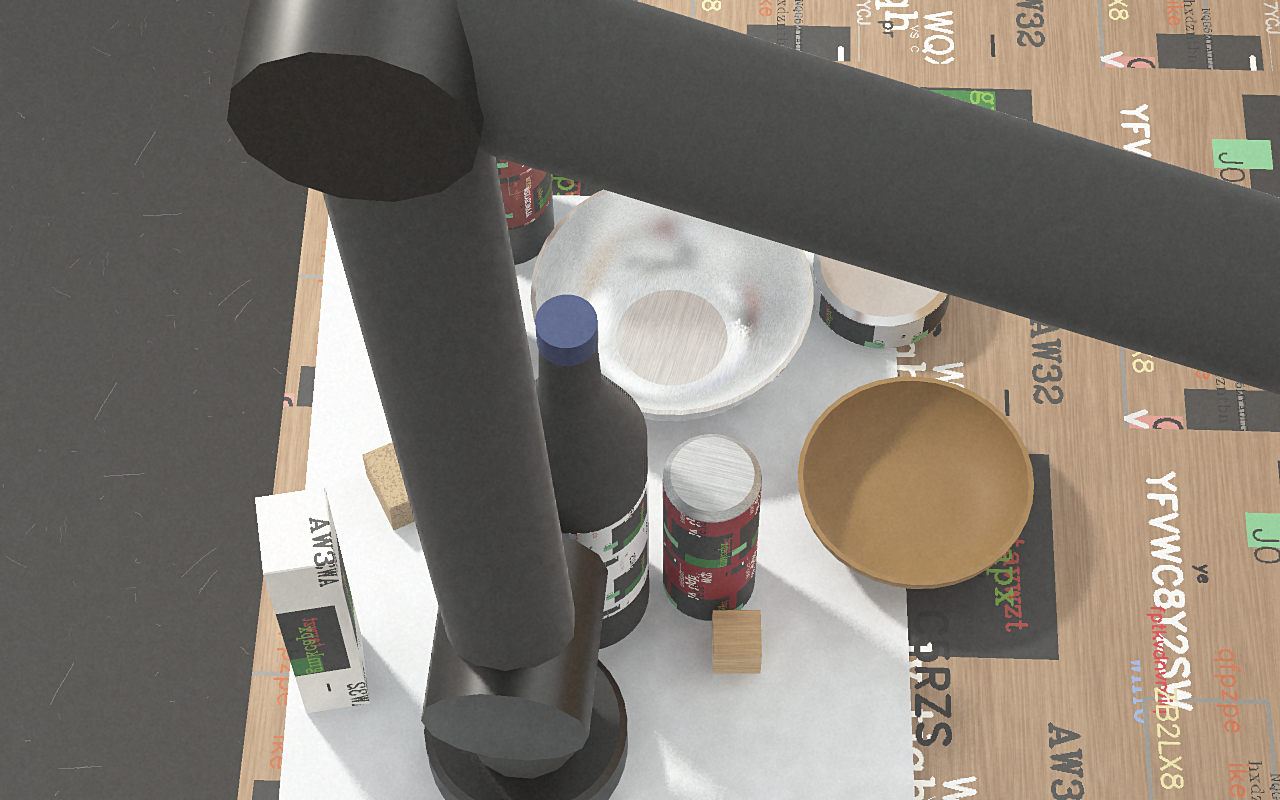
Input: Okay, how far behind the spot at pixel 435,232 does the cube at 736,641 sit in meters? Roughly is fine.
Output: Roughly 0.5 meters
Input: Depth estimate for the box at 312,598, please. (in meters) Roughly is fine.
Output: Roughly 1.3 meters
Input: Is distance camera to the spot at pixel 1023,497 smaller than 2 meters? (yes/no)
Output: Yes
Input: What is the distance between the box at 312,598 and the bowl at 678,302, measured point to point in meters? Roughly is fine.
Output: Roughly 0.4 meters
